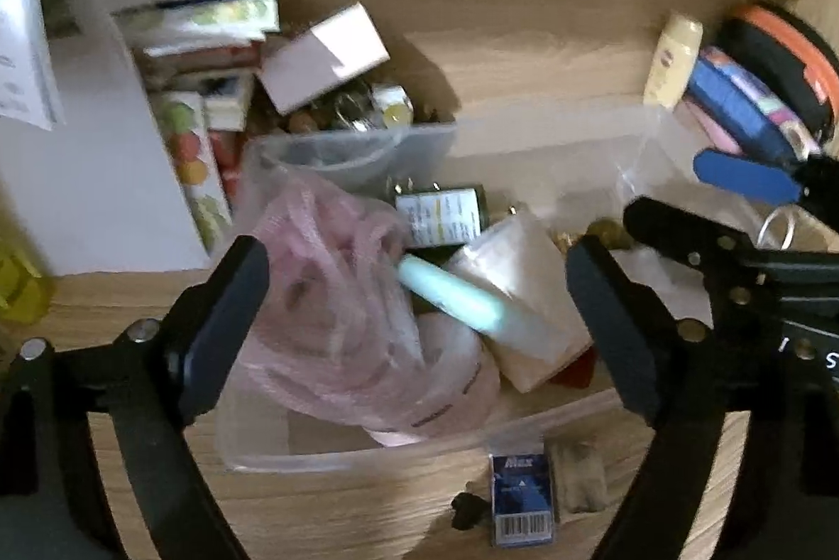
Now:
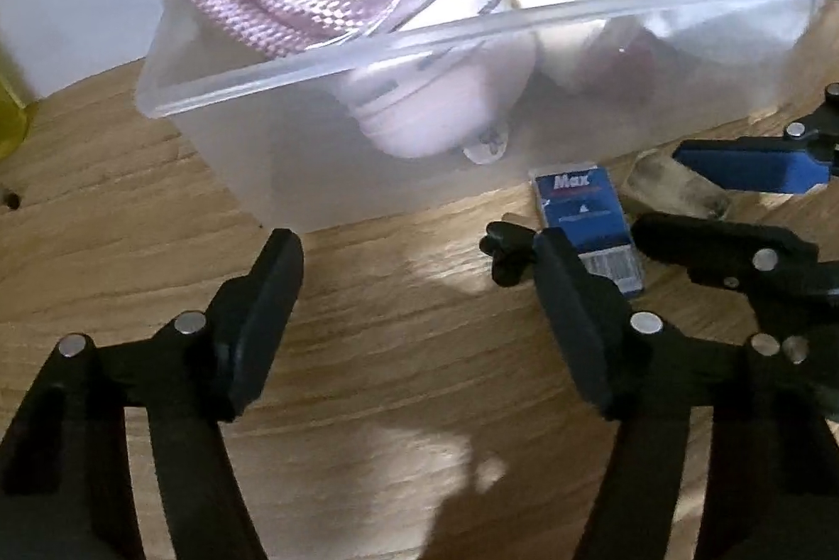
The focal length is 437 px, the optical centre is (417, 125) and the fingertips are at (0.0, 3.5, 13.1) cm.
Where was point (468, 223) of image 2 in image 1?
[434, 481]
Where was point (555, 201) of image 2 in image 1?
[504, 476]
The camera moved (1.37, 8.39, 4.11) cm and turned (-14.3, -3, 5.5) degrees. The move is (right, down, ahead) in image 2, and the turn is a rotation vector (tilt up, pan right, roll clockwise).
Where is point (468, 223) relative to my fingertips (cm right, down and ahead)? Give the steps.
Same point in image 1: (434, 481)
Lens distortion: too large to triangulate
Estimated depth ~ 13.9 cm
Right of the camera = (x - centre x) * depth / focal length = (468 - 417) * 13.9 / 437 = 1.6 cm
Down from the camera = (y - centre y) * depth / focal length = (223 - 125) * 13.9 / 437 = 3.1 cm
Offset = (right, down, depth) - fingertips = (1.6, 3.1, 13.9) - (0.0, 3.5, 13.1) = (1.6, -0.4, 0.8) cm
Between the fingers? maybe
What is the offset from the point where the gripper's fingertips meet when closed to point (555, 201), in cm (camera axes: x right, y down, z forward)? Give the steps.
Same point in image 1: (504, 476)
Lens distortion: too large to triangulate
Estimated depth ~ 13.3 cm
Right of the camera ~ 4.4 cm
Down from the camera ~ 2.4 cm
Offset = (right, down, depth) - fingertips = (4.4, 2.4, 13.3) - (0.0, 3.5, 13.1) = (4.4, -1.1, 0.2) cm
Between the fingers? maybe
